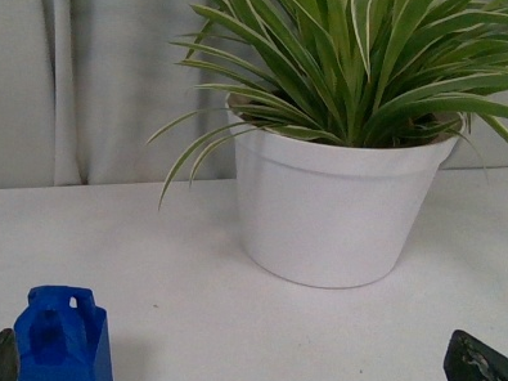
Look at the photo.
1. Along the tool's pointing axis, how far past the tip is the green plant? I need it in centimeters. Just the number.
23.7
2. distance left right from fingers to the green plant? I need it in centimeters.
right 15.2
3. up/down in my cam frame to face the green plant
up
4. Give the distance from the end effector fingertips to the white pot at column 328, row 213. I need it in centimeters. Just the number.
28.8
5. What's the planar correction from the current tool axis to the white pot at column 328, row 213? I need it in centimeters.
right 9.9, down 10.7
